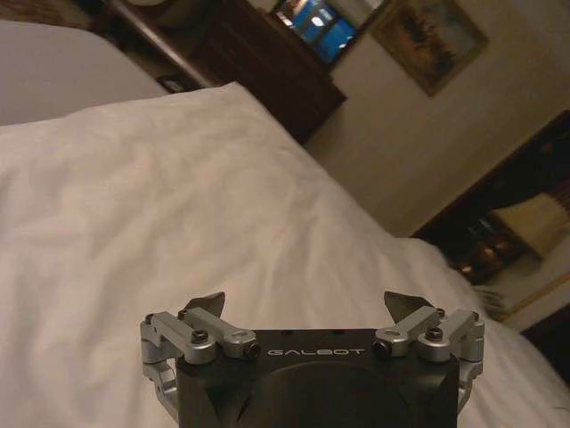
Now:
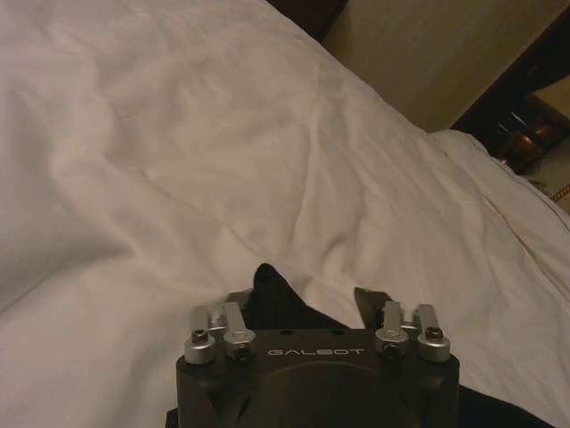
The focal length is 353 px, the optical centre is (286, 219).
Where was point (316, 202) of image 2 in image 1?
hidden
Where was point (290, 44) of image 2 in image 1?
[275, 160]
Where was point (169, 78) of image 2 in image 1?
[151, 233]
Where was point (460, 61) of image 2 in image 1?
[438, 166]
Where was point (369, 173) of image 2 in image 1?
[315, 309]
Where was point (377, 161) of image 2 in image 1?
[327, 293]
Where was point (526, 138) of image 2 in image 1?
[488, 250]
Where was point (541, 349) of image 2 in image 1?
out of view
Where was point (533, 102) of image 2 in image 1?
[496, 219]
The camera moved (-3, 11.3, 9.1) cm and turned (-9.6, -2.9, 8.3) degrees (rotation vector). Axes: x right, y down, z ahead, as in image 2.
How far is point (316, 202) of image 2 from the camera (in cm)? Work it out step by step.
Match in image 1: hidden, so can't triangulate
Depth ≈ 36.4 cm
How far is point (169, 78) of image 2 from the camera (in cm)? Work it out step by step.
Match in image 1: (151, 233)
Lens distortion: small
With the camera's turn undone = (151, 233) rotated by (9.6, 2.9, -8.3) degrees = (170, 192)
Parallax in y = 192 - 78 = 114 px
Pixels from centre = 192 - 219 = -27 px
Depth = (focal length × move down - pixels from centre × move ahead) / parallax = (353 × 11.3 - (-27) × 9.1) / 114 = (3988.9 - (-245.7)) / 114 = 4234.6 / 114 = 37.1 cm
